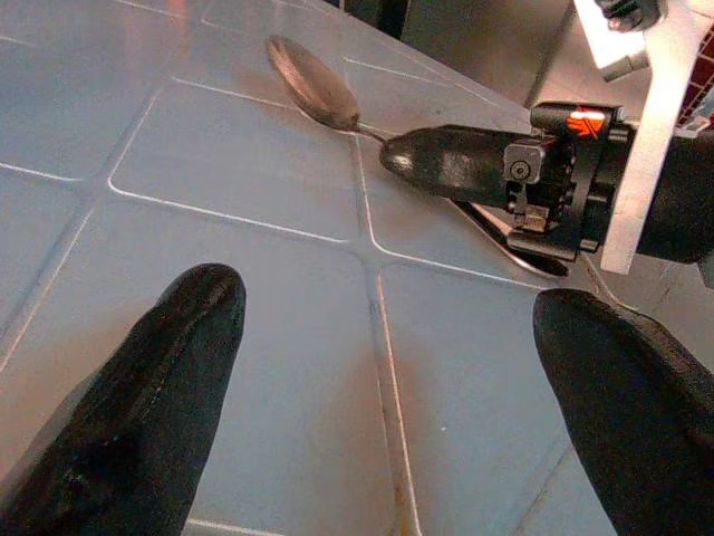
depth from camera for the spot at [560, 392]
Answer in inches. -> 3.5 inches
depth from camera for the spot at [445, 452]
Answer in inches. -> 5.3 inches
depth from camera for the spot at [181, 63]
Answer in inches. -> 11.1 inches
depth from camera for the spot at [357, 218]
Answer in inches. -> 8.0 inches
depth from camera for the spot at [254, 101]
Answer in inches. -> 10.4 inches
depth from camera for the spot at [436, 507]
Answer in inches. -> 4.8 inches
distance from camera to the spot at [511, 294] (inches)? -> 7.5 inches
